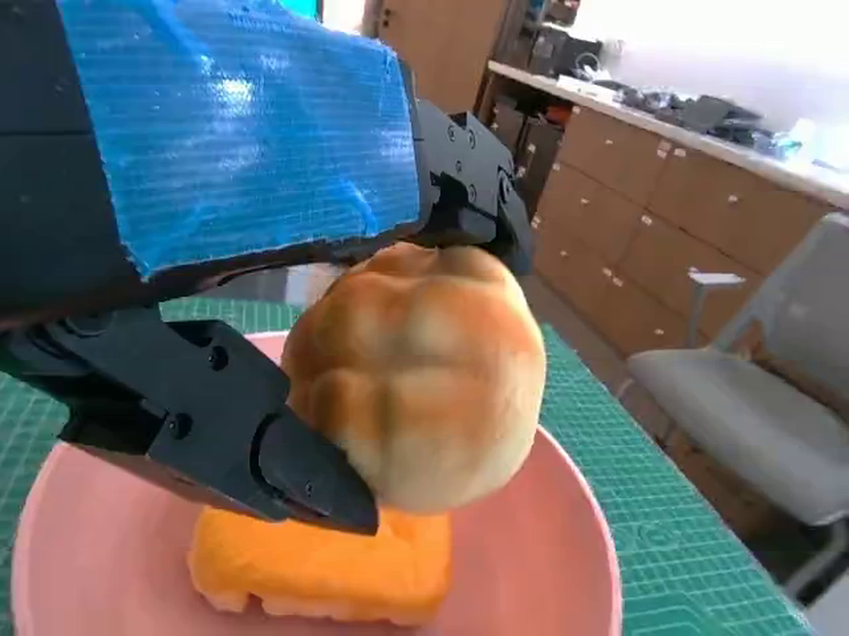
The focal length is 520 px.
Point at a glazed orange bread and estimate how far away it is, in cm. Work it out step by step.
Location: (305, 570)
Endpoints: (190, 553), (448, 570)
Span in pixels = √((448 − 190)² + (570 − 553)²) = 259 px
Physical span ≈ 10.1 cm
Distance = focal length × physical span ÷ span in pixels = 520 × 10.1 ÷ 259 = 20.3 cm
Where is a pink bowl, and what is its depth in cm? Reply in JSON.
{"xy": [101, 543], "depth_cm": 16.9}
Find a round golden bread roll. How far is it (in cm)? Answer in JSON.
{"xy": [414, 363], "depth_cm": 11.0}
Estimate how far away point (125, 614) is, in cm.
16.7
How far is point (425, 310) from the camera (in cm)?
11.5
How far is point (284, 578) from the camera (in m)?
0.194
